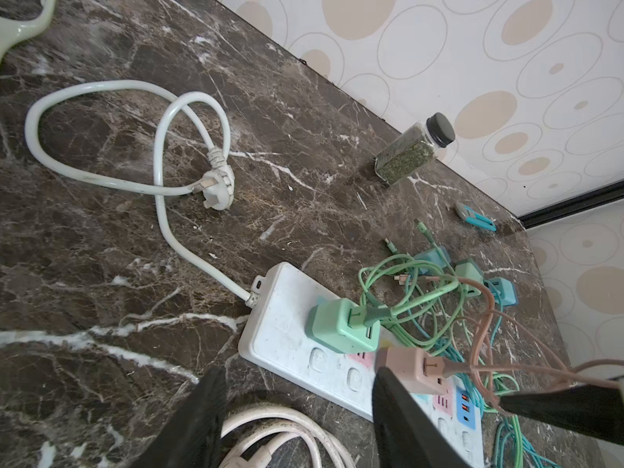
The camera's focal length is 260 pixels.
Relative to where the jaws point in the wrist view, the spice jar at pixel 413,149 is 0.024 metres up.
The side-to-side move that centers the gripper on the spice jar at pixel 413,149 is 0.164 metres right.
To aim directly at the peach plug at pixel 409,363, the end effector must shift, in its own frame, down.
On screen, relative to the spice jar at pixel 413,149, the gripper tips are lower.
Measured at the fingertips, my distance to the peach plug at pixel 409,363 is 0.163 metres.
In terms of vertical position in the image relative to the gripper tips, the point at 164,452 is further down.
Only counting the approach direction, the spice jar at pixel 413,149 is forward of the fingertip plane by 0.308 metres.
